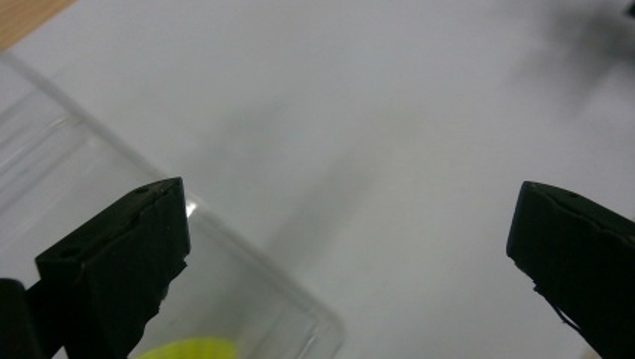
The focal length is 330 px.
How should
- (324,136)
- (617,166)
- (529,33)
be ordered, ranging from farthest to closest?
(529,33) > (617,166) > (324,136)

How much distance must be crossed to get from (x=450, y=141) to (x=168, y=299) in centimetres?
25.2

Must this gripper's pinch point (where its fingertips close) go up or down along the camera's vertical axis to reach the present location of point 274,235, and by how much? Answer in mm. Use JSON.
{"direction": "down", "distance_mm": 34}

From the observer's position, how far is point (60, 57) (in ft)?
0.872

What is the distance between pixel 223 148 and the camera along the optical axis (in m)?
0.257

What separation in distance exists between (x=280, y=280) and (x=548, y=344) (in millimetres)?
204

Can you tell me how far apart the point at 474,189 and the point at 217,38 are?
258mm

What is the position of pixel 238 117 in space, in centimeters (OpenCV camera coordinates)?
(-6.5, -5.1, 26.6)

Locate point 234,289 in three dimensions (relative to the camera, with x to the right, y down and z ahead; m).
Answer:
(-0.058, 0.076, 0.225)

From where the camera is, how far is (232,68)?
0.280 metres

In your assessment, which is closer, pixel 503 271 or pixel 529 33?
pixel 503 271

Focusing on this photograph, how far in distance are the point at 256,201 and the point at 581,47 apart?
0.364m

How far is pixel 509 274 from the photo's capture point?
0.252 m

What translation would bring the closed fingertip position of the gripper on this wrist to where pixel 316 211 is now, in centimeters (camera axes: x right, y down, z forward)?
(-1.0, 1.7, 13.6)

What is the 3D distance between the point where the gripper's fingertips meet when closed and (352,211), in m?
0.141

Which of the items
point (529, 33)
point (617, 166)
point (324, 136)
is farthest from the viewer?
point (529, 33)

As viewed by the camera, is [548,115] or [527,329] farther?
[548,115]

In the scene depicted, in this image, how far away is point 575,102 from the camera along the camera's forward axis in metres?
0.311

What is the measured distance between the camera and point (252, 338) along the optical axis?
217 mm

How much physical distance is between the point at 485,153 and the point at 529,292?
0.382 feet

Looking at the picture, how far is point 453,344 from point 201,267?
18.7 cm

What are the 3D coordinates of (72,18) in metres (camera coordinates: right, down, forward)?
(-0.211, -0.139, 0.278)

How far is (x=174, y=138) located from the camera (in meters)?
0.255

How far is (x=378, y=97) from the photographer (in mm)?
288

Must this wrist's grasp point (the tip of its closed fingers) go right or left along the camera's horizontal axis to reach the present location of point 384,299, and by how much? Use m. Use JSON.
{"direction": "right", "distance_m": 0.039}

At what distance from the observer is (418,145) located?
27.7 centimetres
